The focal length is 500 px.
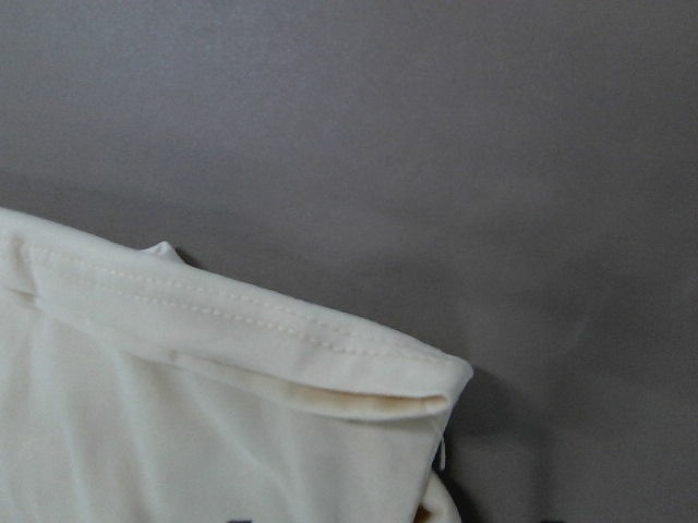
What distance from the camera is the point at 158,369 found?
6.84 inches

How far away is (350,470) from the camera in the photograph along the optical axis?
0.156 m

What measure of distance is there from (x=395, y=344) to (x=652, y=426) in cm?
7.5

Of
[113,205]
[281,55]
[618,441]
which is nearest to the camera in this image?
[618,441]

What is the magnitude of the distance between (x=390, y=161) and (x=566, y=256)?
0.193 feet

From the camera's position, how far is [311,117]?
163 mm

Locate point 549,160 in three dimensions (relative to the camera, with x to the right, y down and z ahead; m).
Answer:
(0.057, -0.028, 0.145)

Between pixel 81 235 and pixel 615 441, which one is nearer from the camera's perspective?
pixel 615 441

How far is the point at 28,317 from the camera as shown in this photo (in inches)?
7.56

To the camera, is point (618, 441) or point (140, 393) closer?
point (618, 441)

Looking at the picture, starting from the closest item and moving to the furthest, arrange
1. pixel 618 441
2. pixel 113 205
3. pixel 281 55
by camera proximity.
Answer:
pixel 618 441
pixel 281 55
pixel 113 205

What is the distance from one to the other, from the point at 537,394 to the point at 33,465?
0.183 meters

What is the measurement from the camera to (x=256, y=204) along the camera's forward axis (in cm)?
17.0

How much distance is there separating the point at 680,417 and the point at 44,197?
0.744ft

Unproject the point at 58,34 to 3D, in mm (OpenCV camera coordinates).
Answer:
(-110, -85, 189)

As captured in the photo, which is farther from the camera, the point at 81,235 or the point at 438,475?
the point at 81,235

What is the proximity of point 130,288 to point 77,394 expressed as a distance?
5.1 centimetres

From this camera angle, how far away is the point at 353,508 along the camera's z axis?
0.156m

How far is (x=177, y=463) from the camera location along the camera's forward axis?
173 mm

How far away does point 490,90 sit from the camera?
0.485 feet

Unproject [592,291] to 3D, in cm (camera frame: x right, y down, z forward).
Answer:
(6.9, 0.9, 14.3)

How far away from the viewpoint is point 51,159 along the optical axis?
19.3 cm

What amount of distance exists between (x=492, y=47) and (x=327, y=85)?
5.1cm
